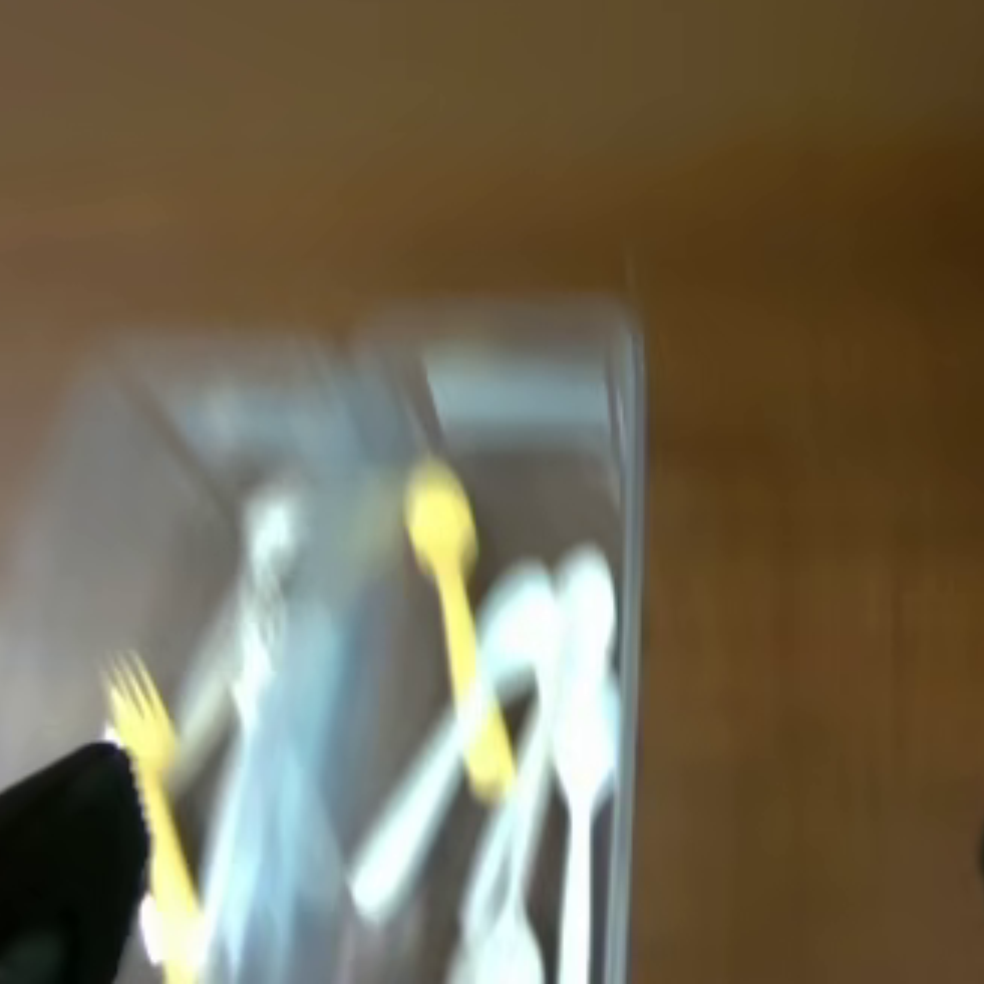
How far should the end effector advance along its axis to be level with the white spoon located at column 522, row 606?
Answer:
About 0.311m
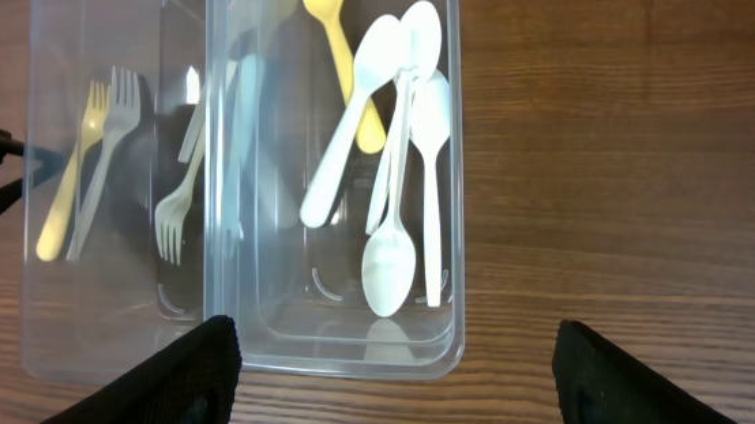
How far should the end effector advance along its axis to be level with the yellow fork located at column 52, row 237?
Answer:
About 0.245m
